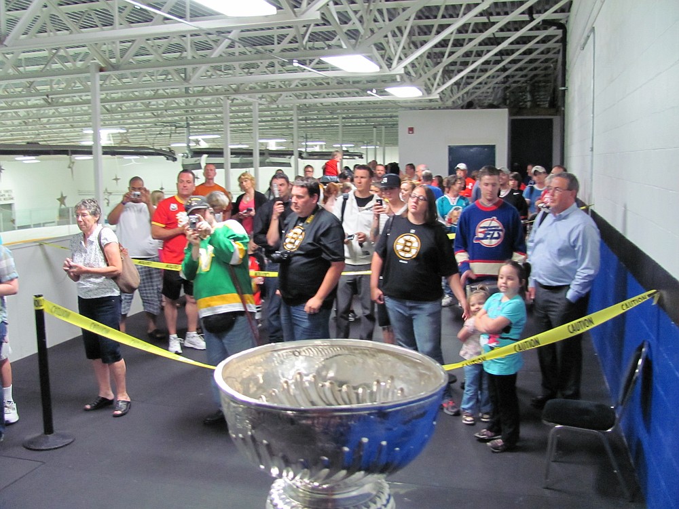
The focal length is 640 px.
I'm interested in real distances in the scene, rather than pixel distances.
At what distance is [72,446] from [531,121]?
55.5ft

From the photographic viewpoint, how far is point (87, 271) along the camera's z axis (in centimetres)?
422

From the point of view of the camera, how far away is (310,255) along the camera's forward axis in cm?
403

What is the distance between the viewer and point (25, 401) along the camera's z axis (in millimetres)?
4723

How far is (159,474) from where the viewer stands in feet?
11.5

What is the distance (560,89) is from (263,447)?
43.3 ft

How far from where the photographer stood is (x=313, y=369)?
4.99 feet

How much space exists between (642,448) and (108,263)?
3.39 metres

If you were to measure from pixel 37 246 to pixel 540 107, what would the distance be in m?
17.1

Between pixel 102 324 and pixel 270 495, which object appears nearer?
pixel 270 495

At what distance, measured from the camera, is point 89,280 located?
14.2ft

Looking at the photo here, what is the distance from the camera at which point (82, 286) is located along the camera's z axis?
4352mm

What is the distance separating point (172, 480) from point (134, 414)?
1123mm

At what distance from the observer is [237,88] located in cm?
1473

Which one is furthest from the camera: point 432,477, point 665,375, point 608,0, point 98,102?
point 98,102

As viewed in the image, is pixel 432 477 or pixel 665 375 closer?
pixel 665 375

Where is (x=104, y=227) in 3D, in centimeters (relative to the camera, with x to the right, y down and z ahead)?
(-162, -18, 441)

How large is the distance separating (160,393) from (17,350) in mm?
1796

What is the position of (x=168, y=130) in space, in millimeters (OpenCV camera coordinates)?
(-7362, -5321, 27469)

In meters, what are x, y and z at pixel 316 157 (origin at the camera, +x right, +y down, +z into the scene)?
(-0.84, -3.48, 23.03)

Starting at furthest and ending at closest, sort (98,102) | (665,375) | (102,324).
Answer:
(98,102) > (102,324) > (665,375)

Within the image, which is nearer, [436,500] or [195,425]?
[436,500]

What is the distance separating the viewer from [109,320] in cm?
439
